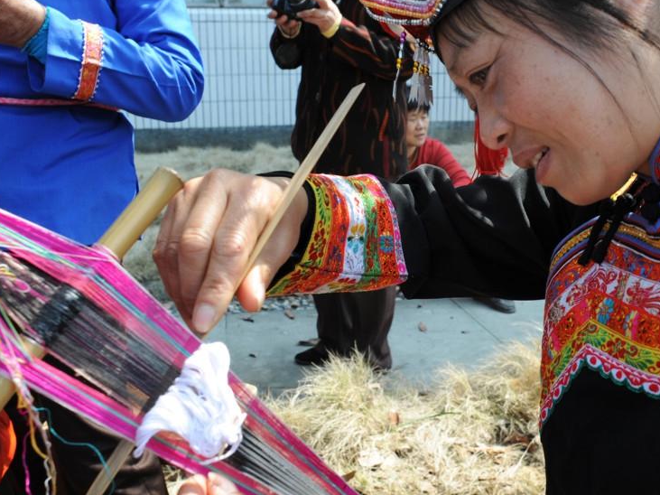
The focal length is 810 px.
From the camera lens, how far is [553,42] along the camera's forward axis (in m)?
1.11

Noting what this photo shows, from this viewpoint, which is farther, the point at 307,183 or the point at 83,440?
the point at 83,440

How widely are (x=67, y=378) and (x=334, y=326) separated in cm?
338

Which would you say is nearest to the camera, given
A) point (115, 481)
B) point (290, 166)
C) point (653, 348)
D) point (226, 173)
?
point (653, 348)

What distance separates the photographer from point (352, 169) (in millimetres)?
3892

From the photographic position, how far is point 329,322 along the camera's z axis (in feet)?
14.1

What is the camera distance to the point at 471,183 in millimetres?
1711

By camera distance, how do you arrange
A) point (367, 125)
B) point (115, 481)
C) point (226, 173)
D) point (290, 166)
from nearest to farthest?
point (226, 173)
point (115, 481)
point (367, 125)
point (290, 166)

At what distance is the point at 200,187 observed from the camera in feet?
4.19

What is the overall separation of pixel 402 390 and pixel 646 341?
301 cm

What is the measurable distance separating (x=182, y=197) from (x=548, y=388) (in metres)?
0.66

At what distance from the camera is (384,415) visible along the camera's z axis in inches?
143

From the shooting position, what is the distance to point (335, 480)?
1.24m

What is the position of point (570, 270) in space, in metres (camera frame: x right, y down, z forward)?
(0.40, 0.04, 1.36)

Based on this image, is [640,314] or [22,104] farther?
[22,104]

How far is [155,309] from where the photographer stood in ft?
3.44

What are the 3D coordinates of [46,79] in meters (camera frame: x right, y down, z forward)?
(-0.70, -0.42, 2.02)

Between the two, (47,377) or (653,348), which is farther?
(653,348)

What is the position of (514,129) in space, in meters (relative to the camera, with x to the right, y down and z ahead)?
(0.27, -0.17, 1.18)

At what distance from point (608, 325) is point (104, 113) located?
60.4 inches

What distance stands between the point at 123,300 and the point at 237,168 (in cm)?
728

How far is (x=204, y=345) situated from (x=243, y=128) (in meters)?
7.30

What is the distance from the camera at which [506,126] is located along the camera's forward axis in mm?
1176
